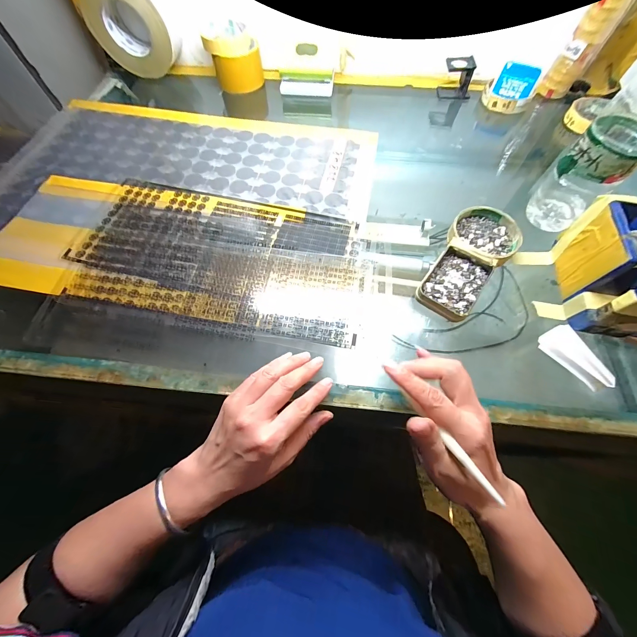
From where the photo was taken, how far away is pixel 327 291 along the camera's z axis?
0.33 meters

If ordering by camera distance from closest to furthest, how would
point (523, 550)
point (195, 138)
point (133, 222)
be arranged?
1. point (523, 550)
2. point (133, 222)
3. point (195, 138)

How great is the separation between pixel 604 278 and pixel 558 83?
0.47m

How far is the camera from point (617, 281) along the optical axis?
0.977 ft

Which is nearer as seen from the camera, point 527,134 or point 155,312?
point 155,312

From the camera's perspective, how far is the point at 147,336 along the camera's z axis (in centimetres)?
31.2

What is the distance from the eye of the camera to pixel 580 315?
0.30m

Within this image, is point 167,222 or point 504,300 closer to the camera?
point 167,222

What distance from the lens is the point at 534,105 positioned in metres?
0.55

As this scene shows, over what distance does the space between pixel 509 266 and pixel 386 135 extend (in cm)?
41.5

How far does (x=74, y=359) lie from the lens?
1.017ft

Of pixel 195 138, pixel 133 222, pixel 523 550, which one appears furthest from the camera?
pixel 195 138

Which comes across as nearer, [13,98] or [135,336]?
[135,336]

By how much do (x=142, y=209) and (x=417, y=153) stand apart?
62.4 centimetres

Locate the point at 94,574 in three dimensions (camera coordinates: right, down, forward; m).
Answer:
(-0.175, 0.201, 0.218)

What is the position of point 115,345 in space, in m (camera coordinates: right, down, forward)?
(-0.226, 0.031, 0.309)

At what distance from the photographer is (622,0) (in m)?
0.42

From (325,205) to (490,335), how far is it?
367 mm

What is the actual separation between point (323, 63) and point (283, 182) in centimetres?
32.4

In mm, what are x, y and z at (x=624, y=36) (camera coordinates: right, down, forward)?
(542, -499, 493)

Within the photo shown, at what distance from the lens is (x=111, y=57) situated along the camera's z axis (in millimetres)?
524

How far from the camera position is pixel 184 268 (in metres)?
0.35

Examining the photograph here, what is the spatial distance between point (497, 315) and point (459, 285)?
10.08 inches
